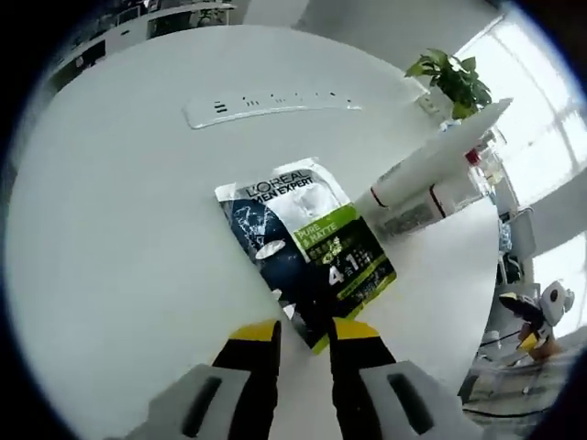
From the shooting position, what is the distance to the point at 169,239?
127 millimetres

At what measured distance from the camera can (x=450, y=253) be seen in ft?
0.854

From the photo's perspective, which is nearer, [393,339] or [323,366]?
[323,366]

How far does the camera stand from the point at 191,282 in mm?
124

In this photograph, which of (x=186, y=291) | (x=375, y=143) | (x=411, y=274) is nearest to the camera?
(x=186, y=291)

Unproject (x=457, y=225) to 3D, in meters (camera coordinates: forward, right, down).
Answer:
(0.305, 0.318, -0.016)

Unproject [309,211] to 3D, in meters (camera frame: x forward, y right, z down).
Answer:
(0.175, 0.007, -0.019)

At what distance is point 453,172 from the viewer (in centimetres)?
10.9

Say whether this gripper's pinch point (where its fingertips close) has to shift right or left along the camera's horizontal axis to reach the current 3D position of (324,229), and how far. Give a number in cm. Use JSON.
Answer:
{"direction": "right", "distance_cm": 2.2}

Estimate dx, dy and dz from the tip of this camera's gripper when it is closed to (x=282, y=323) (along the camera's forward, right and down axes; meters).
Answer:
(0.014, -0.012, 0.020)

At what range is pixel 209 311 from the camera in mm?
123

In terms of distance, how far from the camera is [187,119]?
16.4 cm

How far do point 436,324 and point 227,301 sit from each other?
0.860 feet

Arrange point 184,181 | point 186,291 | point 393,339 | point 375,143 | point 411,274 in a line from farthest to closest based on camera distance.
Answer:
point 375,143
point 411,274
point 393,339
point 184,181
point 186,291

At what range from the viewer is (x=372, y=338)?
8.1cm

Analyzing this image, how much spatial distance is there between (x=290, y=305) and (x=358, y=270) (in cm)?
7.0

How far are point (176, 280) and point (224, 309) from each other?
0.043 m

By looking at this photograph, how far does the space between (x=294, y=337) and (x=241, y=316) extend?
0.045m

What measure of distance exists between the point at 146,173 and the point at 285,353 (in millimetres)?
201

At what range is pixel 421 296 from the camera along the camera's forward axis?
0.202m

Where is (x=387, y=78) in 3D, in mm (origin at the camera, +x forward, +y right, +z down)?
(515, 328, -595)

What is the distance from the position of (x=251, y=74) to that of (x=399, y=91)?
56.5 cm

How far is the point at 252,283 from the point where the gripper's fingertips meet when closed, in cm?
4.1

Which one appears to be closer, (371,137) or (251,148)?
(251,148)

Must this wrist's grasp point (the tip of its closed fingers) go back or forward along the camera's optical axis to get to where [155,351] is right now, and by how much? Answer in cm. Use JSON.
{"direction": "back", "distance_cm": 3.1}

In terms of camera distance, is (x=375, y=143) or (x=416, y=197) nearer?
(x=416, y=197)

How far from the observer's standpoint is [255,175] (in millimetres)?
171
